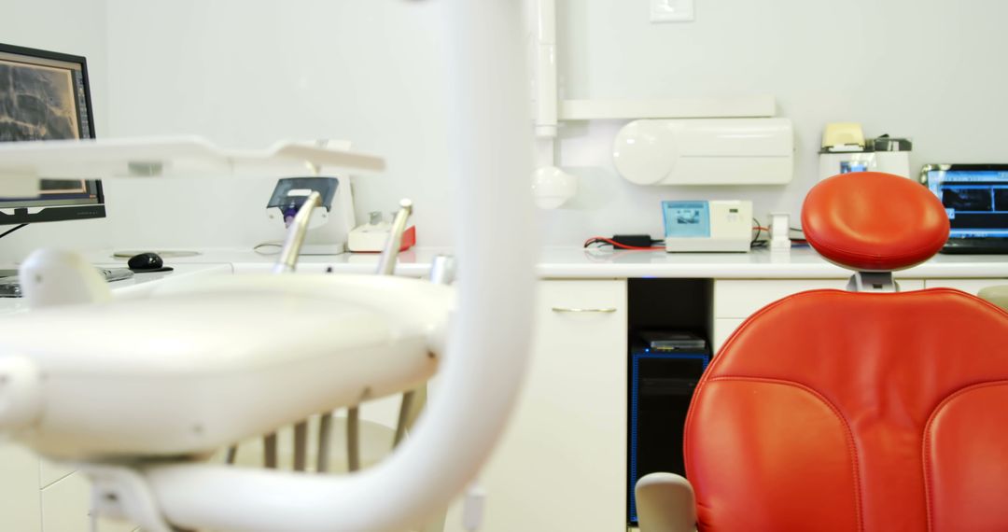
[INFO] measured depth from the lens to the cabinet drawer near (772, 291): 313 cm.
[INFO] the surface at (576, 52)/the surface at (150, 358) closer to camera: The surface at (150, 358).
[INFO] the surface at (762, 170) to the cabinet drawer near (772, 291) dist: 45 cm.
